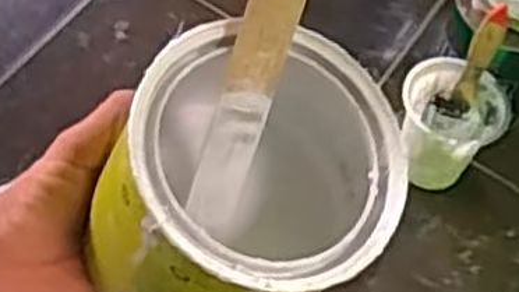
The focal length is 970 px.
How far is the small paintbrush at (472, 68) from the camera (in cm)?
83.6
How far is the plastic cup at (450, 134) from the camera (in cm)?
88.5
